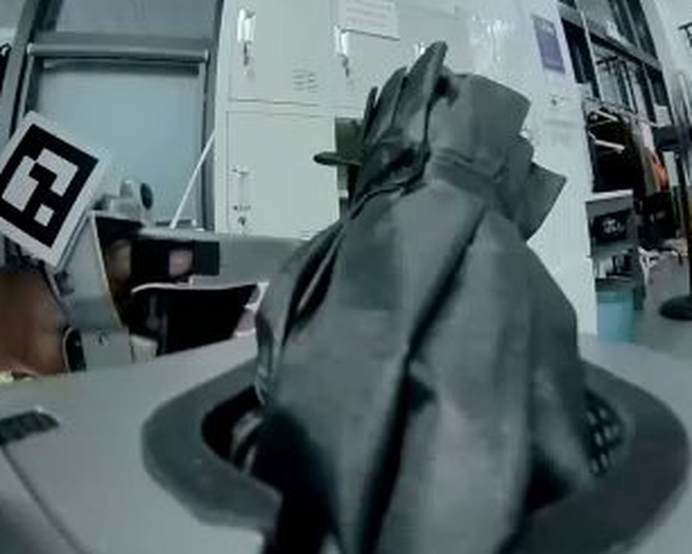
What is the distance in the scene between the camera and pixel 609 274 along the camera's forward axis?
2128 mm

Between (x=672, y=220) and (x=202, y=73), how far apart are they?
4387 millimetres

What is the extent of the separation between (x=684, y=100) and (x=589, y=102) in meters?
1.121

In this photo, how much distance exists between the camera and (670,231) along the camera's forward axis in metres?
2.659

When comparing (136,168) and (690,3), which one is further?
(690,3)

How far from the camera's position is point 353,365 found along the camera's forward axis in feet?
0.249

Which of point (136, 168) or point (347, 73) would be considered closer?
point (347, 73)

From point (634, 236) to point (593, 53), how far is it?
2330mm

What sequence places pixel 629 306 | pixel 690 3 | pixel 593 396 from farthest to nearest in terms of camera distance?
pixel 690 3, pixel 629 306, pixel 593 396

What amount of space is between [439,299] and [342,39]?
1067mm

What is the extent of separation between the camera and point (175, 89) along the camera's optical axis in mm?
1443

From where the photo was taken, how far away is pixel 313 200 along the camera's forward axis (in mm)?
911

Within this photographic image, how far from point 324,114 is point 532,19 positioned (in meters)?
2.103

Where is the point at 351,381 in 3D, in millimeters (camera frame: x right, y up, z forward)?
(1, -22, 75)

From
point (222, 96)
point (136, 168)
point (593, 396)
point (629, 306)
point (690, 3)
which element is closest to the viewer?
point (593, 396)

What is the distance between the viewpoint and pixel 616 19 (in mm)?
2804

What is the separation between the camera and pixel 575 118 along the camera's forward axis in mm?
1908

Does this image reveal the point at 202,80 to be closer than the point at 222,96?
No

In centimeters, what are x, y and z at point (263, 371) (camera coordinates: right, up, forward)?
(-2.0, -2.3, 8.7)

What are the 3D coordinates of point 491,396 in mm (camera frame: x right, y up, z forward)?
(29, -26, 68)

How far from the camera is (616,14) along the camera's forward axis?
279.3cm

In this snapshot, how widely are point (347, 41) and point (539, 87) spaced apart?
5.393ft

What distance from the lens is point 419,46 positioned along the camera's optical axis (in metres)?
0.959
